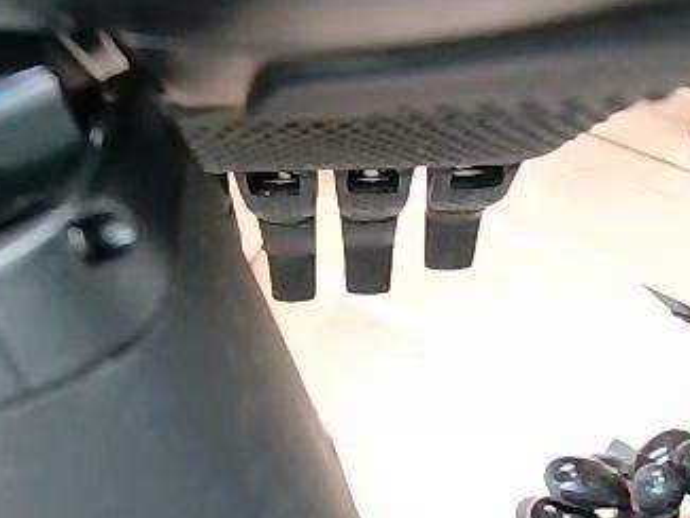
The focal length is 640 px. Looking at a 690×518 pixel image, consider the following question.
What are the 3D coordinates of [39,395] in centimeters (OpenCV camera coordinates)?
(-2.7, 1.2, 5.4)

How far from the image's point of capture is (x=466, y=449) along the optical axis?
0.925 feet

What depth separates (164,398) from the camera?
0.06m

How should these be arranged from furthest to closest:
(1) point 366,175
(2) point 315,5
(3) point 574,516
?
(3) point 574,516 → (1) point 366,175 → (2) point 315,5

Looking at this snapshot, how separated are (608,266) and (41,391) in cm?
25.7

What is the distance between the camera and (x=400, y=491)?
0.943ft

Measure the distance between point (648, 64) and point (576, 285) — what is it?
0.23 m

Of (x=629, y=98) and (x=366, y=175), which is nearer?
(x=629, y=98)

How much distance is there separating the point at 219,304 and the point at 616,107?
44 millimetres

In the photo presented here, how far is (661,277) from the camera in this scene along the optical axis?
0.27 m

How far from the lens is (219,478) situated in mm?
65

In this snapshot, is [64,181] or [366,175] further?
[366,175]

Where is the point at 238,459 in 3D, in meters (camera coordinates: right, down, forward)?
(-0.012, 0.022, 0.067)

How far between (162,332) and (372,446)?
254mm

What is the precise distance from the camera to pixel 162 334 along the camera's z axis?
5.8 cm

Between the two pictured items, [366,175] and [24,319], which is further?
[366,175]

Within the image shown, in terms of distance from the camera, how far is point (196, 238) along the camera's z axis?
0.205ft

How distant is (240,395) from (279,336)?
12 mm

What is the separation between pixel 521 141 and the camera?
0.08 metres

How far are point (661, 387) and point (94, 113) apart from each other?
25.7cm

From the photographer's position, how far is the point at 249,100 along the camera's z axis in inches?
2.52

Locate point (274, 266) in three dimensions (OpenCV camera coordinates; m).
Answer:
(-0.018, 0.002, 0.163)

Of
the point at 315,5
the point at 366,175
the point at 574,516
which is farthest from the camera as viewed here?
the point at 574,516
